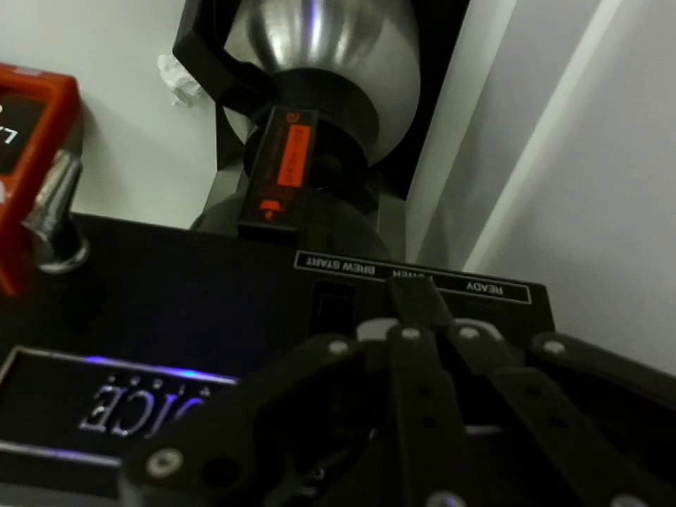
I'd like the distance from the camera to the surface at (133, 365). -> approx. 16 cm
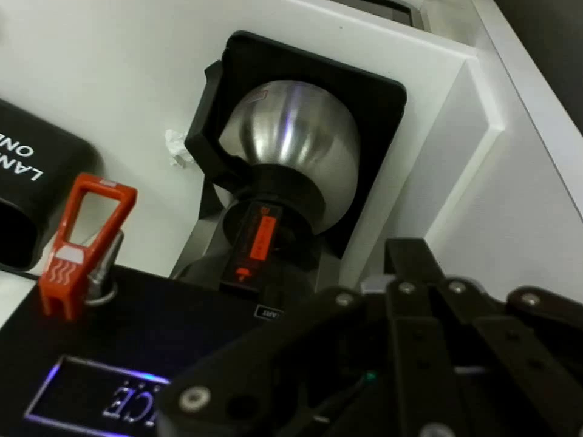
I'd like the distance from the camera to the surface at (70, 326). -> approx. 23 cm
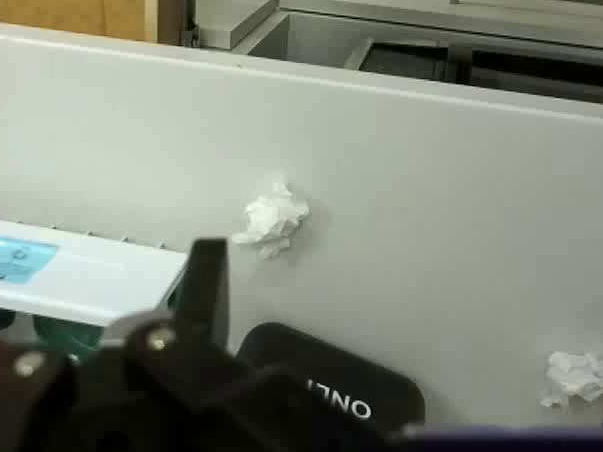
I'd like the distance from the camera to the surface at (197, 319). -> approx. 13 cm
